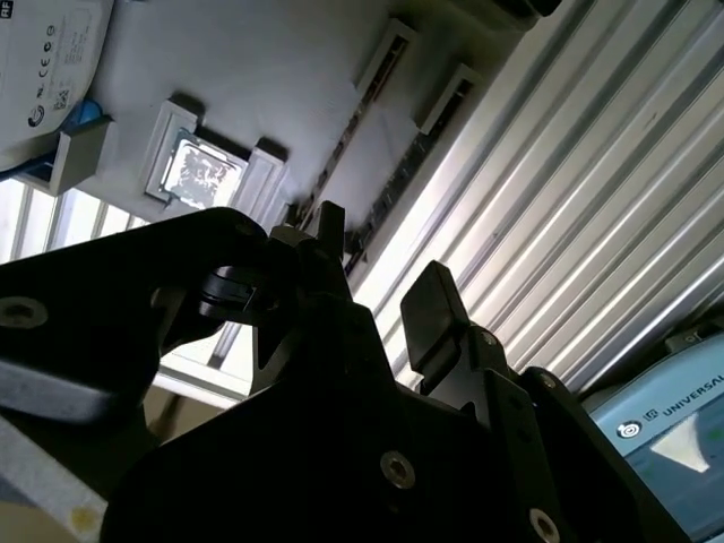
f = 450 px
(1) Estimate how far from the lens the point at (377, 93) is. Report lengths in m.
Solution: 0.206
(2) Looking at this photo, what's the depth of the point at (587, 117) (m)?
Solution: 0.241
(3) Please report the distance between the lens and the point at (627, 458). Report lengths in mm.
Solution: 332
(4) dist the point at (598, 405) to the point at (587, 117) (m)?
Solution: 0.198
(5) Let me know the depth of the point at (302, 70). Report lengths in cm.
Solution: 22.0
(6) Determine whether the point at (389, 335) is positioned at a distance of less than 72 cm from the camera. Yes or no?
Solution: yes
